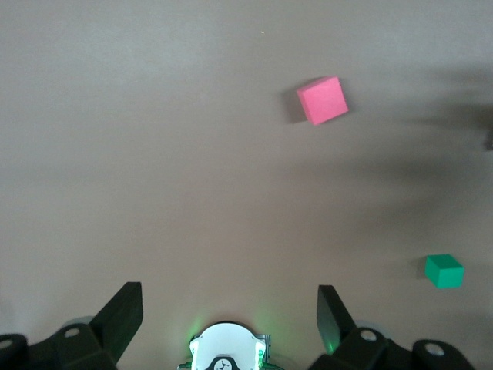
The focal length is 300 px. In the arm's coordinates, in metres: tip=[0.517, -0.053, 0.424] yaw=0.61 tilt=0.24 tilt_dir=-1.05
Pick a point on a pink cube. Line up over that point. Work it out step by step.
Pink cube: at (322, 99)
Going straight down, the gripper lands at: (247, 148)
Error right in the picture: about 0.124 m
Error up in the picture: about 0.090 m
Picture right, in the arm's axes = (cos(yaw), sin(yaw)) = (cos(0.61), sin(0.61)) = (0.820, 0.573)
Picture up, in the arm's axes = (-sin(yaw), cos(yaw)) = (-0.573, 0.820)
Move = error right * picture right + error up * picture up = 0.124 * (0.820, 0.573) + 0.090 * (-0.573, 0.820) = (0.050, 0.145) m
New position = tip + move = (0.517, -0.053) + (0.050, 0.145) = (0.567, 0.092) m
Distance to move = sqrt(0.050^2 + 0.145^2) = 0.153 m
Already lined up (within 0.02 m)? 0.153 >= 0.02, so no
